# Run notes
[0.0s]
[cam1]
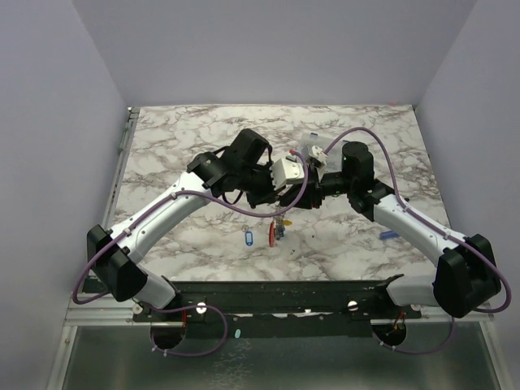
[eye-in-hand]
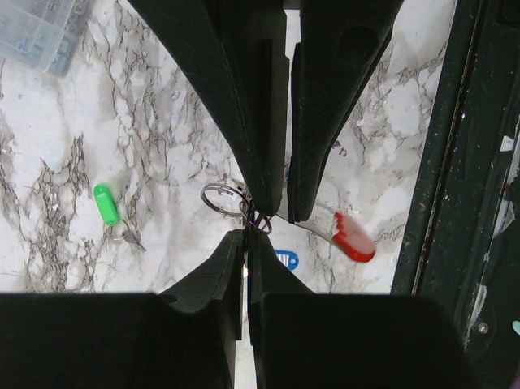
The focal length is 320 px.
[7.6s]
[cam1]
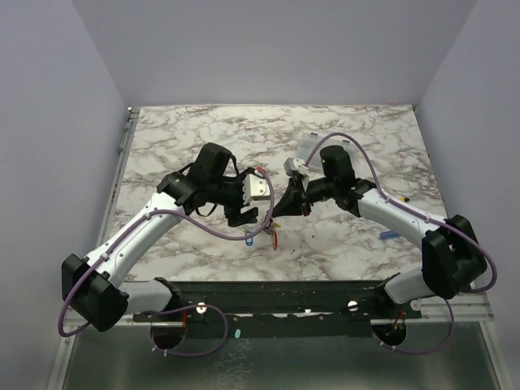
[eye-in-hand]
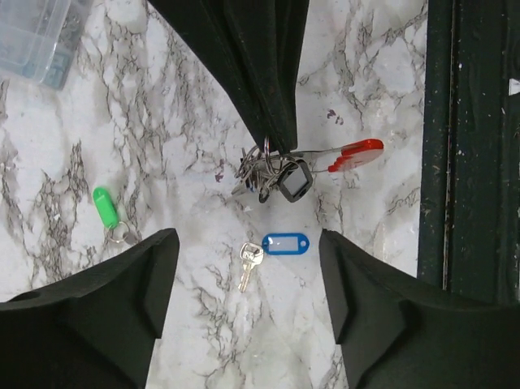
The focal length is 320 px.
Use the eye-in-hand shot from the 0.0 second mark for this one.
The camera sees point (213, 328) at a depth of 6.0 cm.
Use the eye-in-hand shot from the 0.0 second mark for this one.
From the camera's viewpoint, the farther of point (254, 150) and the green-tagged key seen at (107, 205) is the green-tagged key seen at (107, 205).
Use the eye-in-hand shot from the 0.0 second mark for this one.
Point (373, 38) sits 6.3 cm from the camera.
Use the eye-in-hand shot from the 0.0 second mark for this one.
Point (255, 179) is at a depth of 11.2 cm.
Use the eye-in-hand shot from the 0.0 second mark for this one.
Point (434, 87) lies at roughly 33.4 cm from the camera.
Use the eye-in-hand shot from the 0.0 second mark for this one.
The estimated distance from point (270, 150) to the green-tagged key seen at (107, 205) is 30.3 cm.
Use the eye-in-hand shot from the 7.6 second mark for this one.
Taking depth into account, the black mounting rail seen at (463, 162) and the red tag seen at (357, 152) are 20.0 cm apart.
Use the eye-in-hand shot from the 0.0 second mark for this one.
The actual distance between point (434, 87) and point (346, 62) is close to 32.4 cm.
